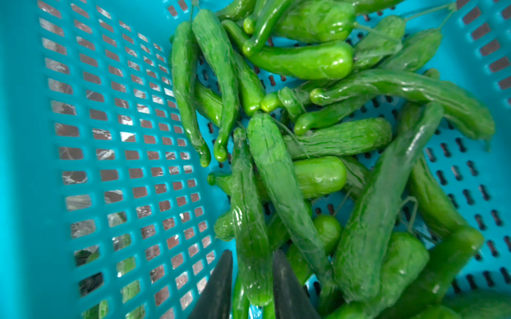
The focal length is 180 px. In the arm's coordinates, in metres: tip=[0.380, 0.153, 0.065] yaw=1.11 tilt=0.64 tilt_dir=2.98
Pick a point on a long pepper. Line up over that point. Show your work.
Long pepper: pixel (249, 206)
Spot straight below the gripper: (254, 256)
Gap right in the image ≈ -0.003 m
Gap up in the image ≈ 0.024 m
Image right, in the arm's axes = (cos(yaw), sin(yaw)) = (cos(1.11), sin(1.11)) = (0.445, 0.896)
Image up, in the arm's axes = (-sin(yaw), cos(yaw)) = (-0.896, 0.445)
Move = gap right × image right + gap up × image up = -0.003 × (0.445, 0.896) + 0.024 × (-0.896, 0.445) = (-0.023, 0.008) m
Target = tip + move = (0.380, 0.153) + (-0.023, 0.008) = (0.357, 0.161) m
Distance to move = √((-0.023)² + 0.008²) = 0.024 m
Lined up before the move (within 0.02 m)? 0.024 ≥ 0.02, so no
